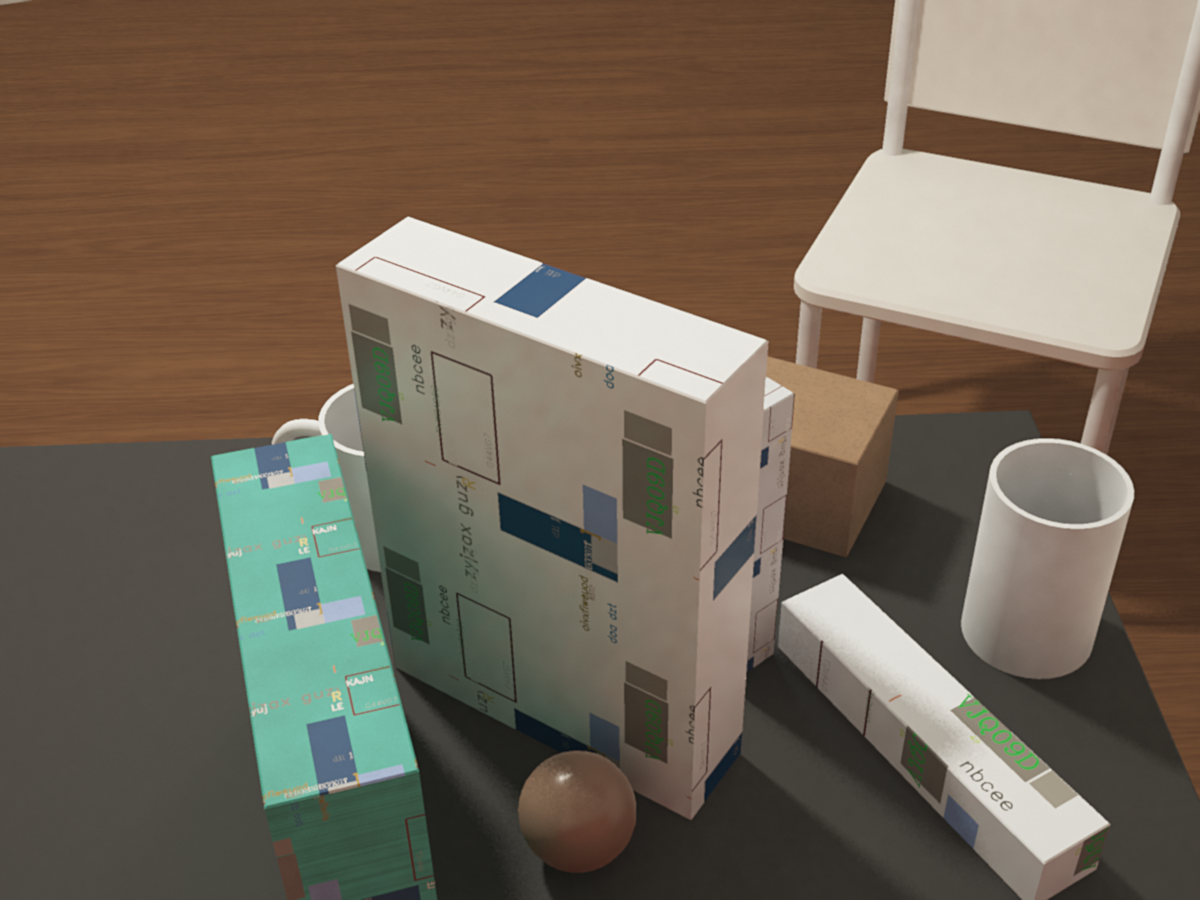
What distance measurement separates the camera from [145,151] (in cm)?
321.3

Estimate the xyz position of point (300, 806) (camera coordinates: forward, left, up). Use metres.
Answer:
(0.551, 0.111, -0.132)

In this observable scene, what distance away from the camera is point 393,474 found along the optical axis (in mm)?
728

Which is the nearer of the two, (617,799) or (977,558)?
(617,799)

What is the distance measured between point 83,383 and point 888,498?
1940mm

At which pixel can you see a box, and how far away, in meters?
[943,741], 0.736 meters

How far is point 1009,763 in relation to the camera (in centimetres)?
72.5

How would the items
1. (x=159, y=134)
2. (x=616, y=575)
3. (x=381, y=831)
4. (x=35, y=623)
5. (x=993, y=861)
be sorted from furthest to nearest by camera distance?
(x=159, y=134), (x=35, y=623), (x=993, y=861), (x=616, y=575), (x=381, y=831)

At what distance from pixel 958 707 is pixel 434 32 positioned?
10.519ft

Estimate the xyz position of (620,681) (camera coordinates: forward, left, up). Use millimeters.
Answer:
(715, -10, -111)

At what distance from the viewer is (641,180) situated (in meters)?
3.079

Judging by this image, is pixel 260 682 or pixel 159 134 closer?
pixel 260 682

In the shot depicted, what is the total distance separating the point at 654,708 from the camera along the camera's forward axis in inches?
27.99

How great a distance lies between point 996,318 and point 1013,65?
41.8cm

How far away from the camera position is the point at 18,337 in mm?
2663

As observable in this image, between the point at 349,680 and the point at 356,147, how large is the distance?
275.5 cm

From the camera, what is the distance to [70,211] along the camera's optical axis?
3.014 meters

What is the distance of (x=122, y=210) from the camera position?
3014mm
